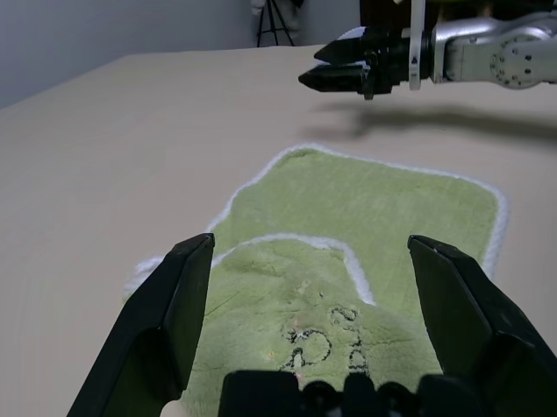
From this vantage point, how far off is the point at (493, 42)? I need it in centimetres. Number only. 30
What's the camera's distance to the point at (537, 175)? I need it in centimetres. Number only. 33
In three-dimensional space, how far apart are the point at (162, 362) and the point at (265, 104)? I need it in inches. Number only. 21
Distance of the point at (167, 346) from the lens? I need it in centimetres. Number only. 8
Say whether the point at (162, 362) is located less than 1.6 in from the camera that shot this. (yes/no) No.
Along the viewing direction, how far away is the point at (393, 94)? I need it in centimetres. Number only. 53
